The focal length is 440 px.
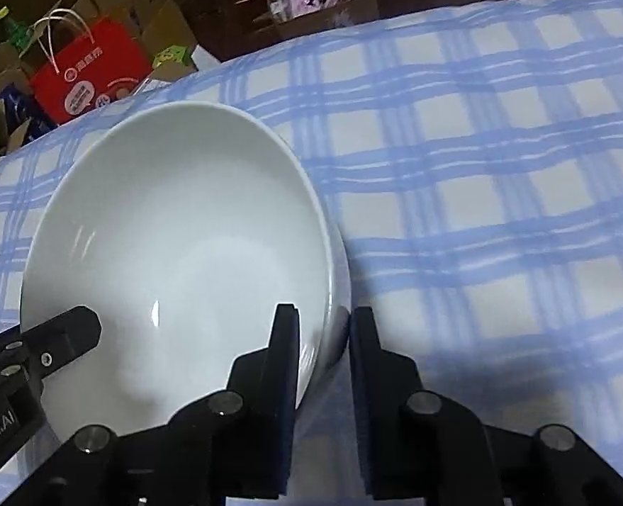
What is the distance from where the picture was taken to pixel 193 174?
176mm

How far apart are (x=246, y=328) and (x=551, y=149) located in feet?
0.586

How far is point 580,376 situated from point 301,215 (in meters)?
0.131

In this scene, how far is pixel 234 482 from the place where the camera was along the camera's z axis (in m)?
0.070

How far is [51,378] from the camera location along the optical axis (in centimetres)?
14.6

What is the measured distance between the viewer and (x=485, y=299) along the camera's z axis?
7.01 inches

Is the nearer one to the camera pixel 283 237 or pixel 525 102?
pixel 283 237

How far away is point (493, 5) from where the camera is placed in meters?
0.259

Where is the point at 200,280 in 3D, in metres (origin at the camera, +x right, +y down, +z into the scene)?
(-0.048, 0.013, 0.188)

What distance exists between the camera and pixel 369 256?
19.9 centimetres

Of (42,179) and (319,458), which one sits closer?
(319,458)

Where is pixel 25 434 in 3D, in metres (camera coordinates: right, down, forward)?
(-0.080, 0.053, 0.096)

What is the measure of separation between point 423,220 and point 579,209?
0.265 ft

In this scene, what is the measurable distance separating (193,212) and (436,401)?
0.137m

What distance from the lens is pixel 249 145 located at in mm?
153

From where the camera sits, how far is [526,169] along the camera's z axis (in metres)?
0.204

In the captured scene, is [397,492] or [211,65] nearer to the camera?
[397,492]

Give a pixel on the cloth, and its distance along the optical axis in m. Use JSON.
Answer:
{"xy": [573, 162], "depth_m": 0.197}
